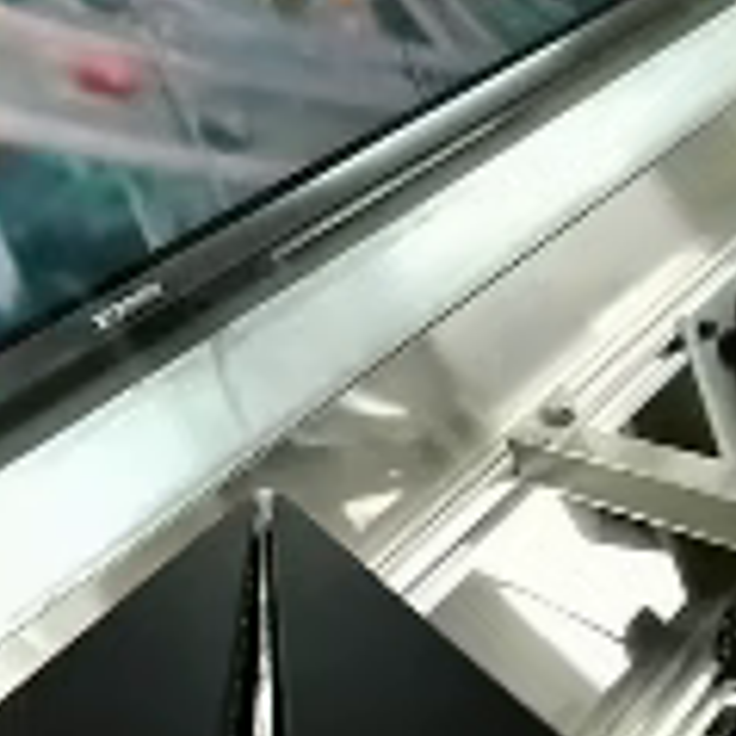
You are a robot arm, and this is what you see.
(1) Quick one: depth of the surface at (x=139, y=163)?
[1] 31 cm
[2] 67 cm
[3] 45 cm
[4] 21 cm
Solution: [3]
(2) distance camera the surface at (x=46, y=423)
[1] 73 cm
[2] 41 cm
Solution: [2]
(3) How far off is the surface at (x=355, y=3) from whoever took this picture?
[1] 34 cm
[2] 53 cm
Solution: [2]
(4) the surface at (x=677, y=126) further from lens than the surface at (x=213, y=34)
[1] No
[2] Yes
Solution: [2]
